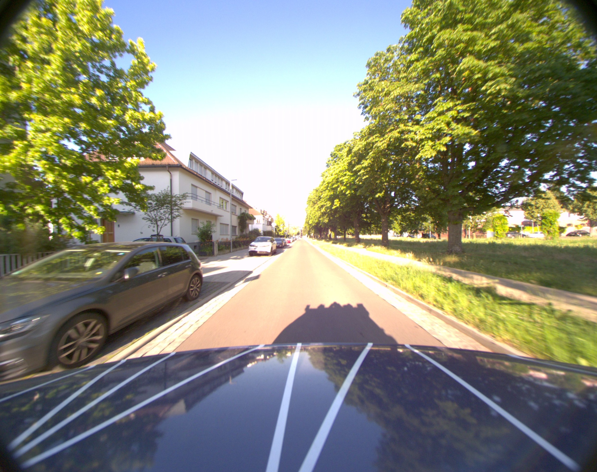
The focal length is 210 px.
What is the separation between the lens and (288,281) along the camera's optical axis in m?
7.93

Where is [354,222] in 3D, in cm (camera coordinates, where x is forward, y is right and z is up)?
(3124, 813, 233)

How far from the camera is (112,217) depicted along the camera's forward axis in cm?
762

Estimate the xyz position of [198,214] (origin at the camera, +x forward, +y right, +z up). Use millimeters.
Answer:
(19823, -9531, 2259)

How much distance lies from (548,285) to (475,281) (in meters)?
1.59

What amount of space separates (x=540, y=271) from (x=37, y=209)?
15.8m

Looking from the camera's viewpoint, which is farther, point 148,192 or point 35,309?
point 148,192

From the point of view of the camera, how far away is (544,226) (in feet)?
88.6

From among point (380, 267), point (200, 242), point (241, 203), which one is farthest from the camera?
point (241, 203)

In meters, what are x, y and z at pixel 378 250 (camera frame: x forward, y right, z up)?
(18.09, 6.83, -1.04)

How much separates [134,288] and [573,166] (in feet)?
46.5

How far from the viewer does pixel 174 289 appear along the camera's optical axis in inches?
172

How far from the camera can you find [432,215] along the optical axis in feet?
51.3

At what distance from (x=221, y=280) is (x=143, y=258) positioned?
4.56m

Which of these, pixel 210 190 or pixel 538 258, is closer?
pixel 538 258

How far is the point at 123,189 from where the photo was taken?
7.48m

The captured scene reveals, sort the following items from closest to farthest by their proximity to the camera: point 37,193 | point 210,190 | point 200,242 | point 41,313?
point 41,313, point 37,193, point 200,242, point 210,190

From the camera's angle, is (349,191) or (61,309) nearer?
(61,309)

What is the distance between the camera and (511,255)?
37.8 ft

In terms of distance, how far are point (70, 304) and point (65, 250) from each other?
507cm

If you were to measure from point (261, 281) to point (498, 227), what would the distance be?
37143 millimetres

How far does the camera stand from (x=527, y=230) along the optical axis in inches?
2069

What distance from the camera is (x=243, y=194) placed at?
37.4m
